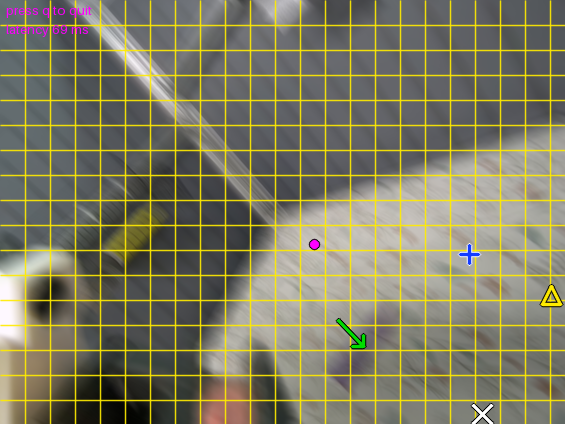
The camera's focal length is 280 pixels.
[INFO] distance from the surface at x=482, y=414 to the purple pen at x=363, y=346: 122 millimetres
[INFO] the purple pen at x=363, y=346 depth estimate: 392 millimetres
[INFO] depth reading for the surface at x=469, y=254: 404 millimetres
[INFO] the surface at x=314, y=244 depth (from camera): 637 millimetres
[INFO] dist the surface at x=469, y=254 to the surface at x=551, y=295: 85 millimetres
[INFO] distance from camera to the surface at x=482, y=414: 293 millimetres
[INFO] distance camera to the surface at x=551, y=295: 326 millimetres
